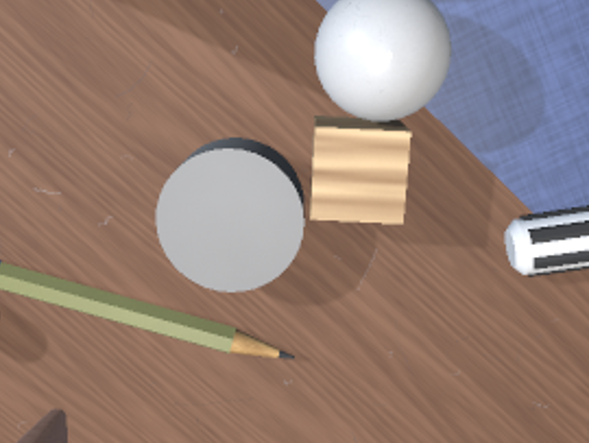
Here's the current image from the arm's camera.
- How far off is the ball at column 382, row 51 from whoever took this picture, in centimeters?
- Around 20.7 centimeters.
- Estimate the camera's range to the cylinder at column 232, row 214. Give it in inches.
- It's roughly 9.4 inches from the lens.
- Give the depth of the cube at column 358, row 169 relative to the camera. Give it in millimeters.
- Roughly 229 millimeters from the viewpoint.
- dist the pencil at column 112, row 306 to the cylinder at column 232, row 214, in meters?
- ~0.062 meters
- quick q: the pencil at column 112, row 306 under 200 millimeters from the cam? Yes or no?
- no
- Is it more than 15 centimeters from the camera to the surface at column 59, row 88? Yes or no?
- yes
